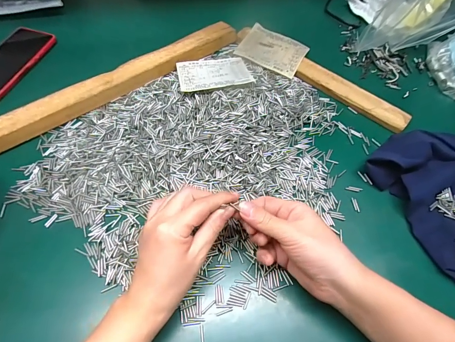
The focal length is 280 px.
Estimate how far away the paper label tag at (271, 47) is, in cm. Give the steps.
Edges: (244, 38), (300, 63)
Physical span ≈ 10.6 cm
Apparent span = √((300 - 244)² + (63 - 38)²) = 61 px
Distance = focal length · physical span / apparent span = 280 · 10.6 / 61 = 48.7 cm
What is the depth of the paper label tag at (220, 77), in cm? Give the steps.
Edges: (178, 78), (248, 70)
Physical span ≈ 11.1 cm
Apparent span = √((248 - 178)² + (78 - 70)²) = 70 px
Distance = focal length · physical span / apparent span = 280 · 11.1 / 70 = 44.4 cm
